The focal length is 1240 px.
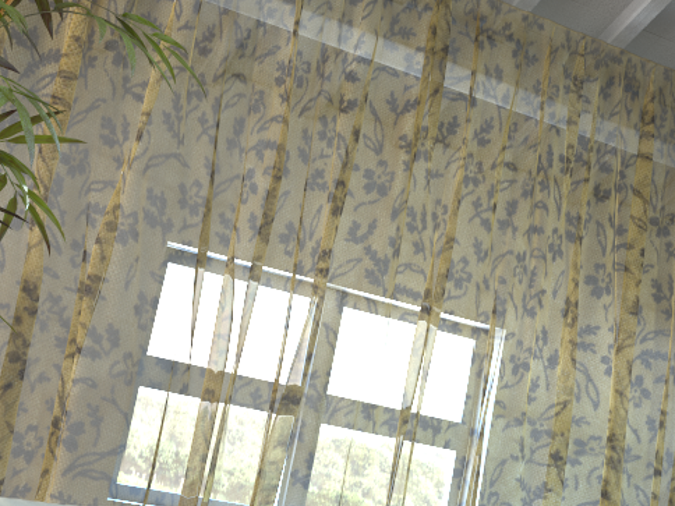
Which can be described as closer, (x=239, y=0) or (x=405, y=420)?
(x=239, y=0)

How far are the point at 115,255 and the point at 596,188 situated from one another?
3.83m

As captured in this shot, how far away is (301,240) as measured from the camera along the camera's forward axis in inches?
375

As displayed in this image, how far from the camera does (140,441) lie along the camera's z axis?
9.21 metres

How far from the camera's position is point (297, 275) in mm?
9408

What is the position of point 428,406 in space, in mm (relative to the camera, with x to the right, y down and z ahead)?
(690, 1146, 9343)

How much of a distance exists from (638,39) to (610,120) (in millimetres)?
5011

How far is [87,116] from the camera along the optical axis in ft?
32.3

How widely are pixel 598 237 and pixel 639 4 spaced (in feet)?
18.1

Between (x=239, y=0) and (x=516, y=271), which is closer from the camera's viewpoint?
(x=516, y=271)

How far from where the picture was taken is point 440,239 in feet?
31.2

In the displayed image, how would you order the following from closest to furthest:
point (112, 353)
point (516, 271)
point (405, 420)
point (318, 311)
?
point (516, 271), point (112, 353), point (405, 420), point (318, 311)

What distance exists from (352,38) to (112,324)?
278 centimetres

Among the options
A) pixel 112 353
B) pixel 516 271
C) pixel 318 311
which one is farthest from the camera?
pixel 318 311

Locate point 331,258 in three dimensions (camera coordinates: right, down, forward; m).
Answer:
(-0.04, 0.04, 9.62)

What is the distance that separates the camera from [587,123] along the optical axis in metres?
9.59

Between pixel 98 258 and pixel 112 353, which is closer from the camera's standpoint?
pixel 112 353

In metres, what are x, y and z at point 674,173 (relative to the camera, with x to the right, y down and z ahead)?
(2.74, -0.64, 9.87)

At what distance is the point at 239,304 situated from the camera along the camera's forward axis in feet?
30.8

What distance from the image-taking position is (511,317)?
354 inches

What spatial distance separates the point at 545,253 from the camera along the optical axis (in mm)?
8111

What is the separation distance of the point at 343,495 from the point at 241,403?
124 centimetres

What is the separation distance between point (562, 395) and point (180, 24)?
615 cm
